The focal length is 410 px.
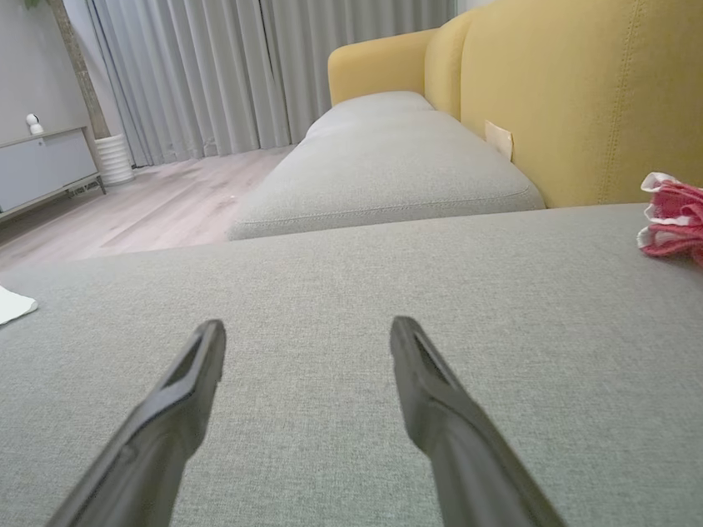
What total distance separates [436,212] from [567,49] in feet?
0.991

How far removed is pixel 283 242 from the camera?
0.480 m

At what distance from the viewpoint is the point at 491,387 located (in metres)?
0.234

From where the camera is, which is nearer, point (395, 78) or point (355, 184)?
point (355, 184)

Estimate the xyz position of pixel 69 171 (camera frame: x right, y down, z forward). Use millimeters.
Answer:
(-1921, -641, 2631)

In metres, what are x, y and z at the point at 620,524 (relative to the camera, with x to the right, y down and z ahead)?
(0.110, 0.107, 0.168)

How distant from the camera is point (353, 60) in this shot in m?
2.792

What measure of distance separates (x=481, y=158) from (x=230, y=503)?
2.590 feet

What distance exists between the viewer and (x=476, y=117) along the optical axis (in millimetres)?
1311

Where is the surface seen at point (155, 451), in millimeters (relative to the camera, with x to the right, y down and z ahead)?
(-33, 32, 64)

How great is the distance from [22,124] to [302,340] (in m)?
3.478

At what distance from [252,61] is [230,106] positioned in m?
0.442

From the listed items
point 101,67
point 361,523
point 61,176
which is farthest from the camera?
point 101,67

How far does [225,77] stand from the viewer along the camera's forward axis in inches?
146.06

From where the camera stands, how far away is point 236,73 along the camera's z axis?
12.127 feet

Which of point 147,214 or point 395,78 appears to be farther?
point 395,78

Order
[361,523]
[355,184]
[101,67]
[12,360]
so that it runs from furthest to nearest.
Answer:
[101,67], [355,184], [12,360], [361,523]

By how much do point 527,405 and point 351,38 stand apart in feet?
12.746

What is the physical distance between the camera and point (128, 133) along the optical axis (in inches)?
155.40

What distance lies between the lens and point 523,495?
61 millimetres

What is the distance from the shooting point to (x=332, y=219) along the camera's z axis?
718 millimetres

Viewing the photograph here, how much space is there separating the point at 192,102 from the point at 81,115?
97.7 cm
